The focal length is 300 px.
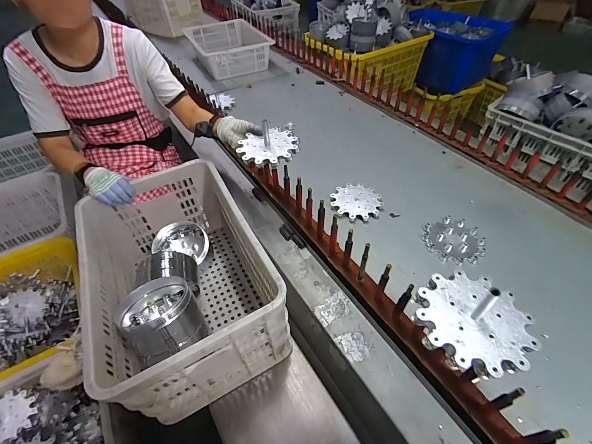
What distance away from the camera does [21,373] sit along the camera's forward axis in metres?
1.061

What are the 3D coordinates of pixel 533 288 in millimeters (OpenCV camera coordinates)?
(520, 145, 653)

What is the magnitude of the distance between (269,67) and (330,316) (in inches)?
54.75

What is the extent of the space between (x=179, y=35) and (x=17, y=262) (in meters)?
1.615

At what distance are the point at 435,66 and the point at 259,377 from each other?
2.273m

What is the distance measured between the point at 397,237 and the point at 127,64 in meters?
0.909

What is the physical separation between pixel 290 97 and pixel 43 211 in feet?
5.560

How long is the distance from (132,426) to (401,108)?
1552mm

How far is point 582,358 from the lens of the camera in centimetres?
56.1

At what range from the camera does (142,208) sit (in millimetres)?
874

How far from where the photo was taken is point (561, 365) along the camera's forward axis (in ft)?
1.813

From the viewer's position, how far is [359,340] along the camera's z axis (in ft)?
1.991

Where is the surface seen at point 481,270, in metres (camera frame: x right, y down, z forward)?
(0.438, 0.116, 0.705)

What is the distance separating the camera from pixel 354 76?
131.0cm

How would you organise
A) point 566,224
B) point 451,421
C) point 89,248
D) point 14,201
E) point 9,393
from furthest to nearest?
point 14,201
point 9,393
point 566,224
point 89,248
point 451,421

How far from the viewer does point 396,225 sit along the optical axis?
0.815 metres

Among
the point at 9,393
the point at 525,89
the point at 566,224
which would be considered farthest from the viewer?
the point at 525,89

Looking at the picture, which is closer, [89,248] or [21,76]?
[89,248]

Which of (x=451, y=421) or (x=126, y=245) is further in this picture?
(x=126, y=245)

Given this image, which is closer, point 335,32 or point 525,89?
point 525,89

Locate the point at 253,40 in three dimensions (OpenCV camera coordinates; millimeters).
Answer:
(-254, -1088, 1790)

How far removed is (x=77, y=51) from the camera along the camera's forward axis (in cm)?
82.0

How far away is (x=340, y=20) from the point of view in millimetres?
1945
